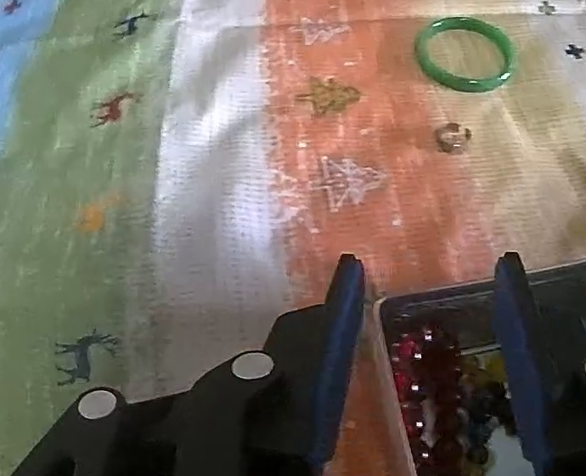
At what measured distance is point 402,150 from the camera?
295 millimetres

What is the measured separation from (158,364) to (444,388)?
4.97 inches

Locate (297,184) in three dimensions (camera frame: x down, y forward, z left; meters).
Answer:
(-0.029, 0.283, -0.003)

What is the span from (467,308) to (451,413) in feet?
0.170

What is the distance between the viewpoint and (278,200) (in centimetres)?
27.8

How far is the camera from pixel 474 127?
0.303 metres

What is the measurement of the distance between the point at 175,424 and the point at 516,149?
27.7 centimetres

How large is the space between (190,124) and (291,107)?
0.063 meters

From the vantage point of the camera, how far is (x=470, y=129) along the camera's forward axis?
0.302m

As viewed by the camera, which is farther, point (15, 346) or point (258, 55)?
point (258, 55)

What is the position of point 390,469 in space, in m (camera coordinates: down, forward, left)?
(0.099, 0.205, -0.035)

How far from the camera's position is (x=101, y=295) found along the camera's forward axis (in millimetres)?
245

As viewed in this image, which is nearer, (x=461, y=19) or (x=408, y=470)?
(x=408, y=470)

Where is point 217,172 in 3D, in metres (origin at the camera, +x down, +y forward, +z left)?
(-0.034, 0.286, 0.042)

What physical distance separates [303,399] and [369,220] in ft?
0.648

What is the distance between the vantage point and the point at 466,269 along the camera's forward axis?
0.825ft

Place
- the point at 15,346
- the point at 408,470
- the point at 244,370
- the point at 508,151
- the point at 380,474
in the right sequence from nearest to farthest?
1. the point at 244,370
2. the point at 408,470
3. the point at 380,474
4. the point at 15,346
5. the point at 508,151

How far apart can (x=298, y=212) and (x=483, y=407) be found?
13.4 centimetres

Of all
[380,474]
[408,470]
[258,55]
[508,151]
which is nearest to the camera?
[408,470]

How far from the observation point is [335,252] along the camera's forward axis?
0.262 meters

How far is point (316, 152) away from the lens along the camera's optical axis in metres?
0.296

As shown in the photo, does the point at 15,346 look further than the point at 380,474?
Yes

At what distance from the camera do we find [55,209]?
0.897ft
